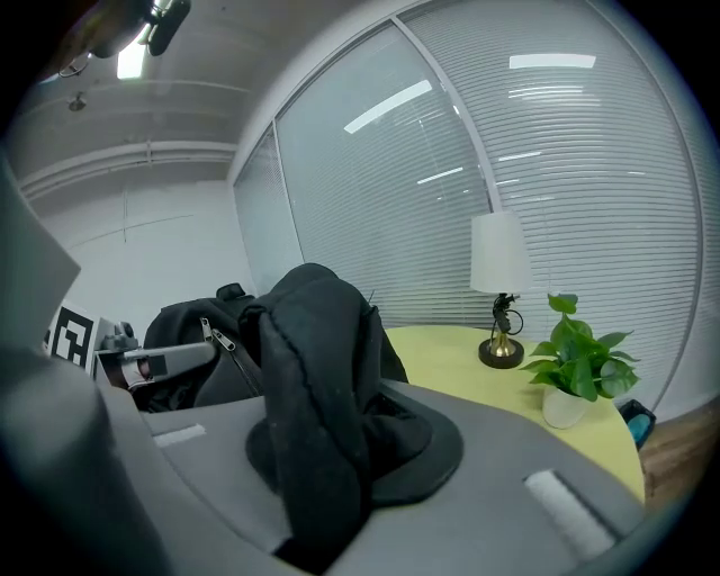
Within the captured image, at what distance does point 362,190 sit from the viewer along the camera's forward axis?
747mm

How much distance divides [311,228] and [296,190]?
0.988 feet

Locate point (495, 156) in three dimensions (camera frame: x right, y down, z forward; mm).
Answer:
(472, -461, 406)

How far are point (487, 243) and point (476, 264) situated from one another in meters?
0.060

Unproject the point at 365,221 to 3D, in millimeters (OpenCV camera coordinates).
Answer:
(24, -329, 789)

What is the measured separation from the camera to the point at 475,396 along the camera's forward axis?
306mm

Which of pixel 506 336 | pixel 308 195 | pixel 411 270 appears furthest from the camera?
pixel 308 195

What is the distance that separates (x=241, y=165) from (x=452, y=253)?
2.189 meters

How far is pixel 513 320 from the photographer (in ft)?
1.622

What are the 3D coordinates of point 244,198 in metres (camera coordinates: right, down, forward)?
(-1.239, -0.973, 1.494)

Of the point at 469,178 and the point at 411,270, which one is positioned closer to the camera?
the point at 469,178

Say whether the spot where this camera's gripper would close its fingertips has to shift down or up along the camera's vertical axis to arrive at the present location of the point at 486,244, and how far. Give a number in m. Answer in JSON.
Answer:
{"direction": "up", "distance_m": 0.153}

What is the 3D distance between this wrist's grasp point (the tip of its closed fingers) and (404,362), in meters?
0.478

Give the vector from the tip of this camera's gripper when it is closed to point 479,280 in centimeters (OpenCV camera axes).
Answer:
(29.1, -7.3, 24.8)

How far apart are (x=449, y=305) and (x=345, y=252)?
0.579 meters

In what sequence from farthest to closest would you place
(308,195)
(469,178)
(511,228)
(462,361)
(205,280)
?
(205,280)
(308,195)
(469,178)
(462,361)
(511,228)

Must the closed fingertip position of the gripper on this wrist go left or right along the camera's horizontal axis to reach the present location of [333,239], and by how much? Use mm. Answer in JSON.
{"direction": "left", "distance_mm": 143}

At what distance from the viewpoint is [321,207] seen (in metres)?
0.922

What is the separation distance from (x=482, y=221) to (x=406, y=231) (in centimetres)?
38.7

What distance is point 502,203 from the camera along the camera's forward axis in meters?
0.449

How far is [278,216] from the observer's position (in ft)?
3.914

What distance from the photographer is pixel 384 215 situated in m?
0.726

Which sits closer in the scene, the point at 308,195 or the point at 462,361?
the point at 462,361

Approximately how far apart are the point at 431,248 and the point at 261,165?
5.179 feet

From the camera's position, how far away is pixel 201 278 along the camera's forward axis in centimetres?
151.8

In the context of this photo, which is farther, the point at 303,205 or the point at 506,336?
the point at 303,205

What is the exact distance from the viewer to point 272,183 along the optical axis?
1.145m
